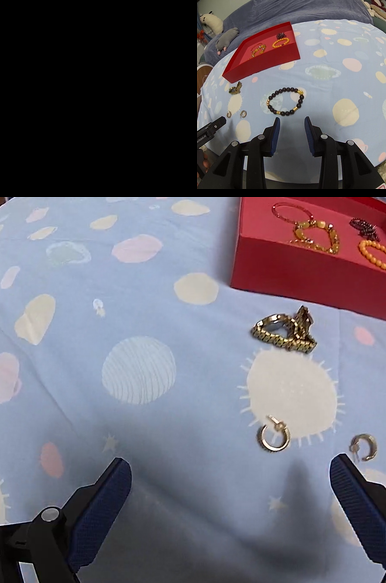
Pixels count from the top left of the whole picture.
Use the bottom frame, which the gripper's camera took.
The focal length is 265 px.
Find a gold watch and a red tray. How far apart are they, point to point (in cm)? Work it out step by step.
Gold watch: pixel (283, 330), depth ≈ 18.1 cm
Red tray: pixel (336, 284), depth ≈ 18.0 cm
Difference in the image plane ≈ 5.7 cm
Depth difference = 18.1 - 18.0 = 0.1 cm
Total distance = √(difference in the image plane² + depth difference²) = √(5.7² + 0.1²) = 5.7 cm
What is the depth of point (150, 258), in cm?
20.5
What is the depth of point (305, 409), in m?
0.155
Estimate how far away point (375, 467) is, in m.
0.141
